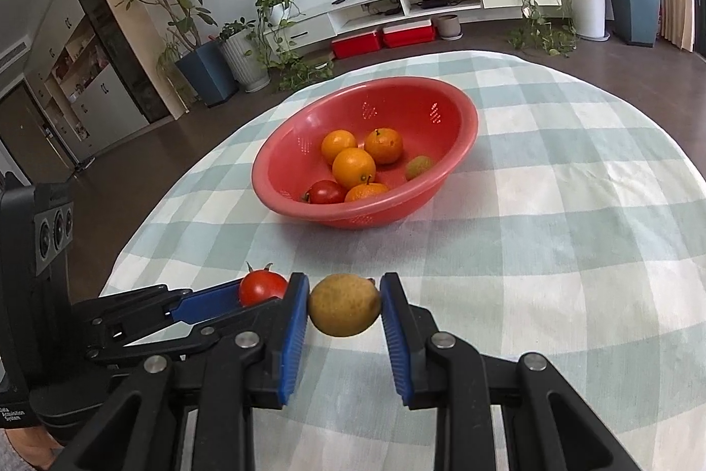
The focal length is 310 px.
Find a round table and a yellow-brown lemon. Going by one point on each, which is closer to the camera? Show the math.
Round table: at (595, 206), depth ~ 17.7 cm
Yellow-brown lemon: at (345, 305), depth ~ 10.7 cm
Compare the depths: 10.7 < 17.7
Answer: yellow-brown lemon
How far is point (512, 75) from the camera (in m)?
0.341
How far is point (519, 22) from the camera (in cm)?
163.6
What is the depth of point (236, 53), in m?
2.066
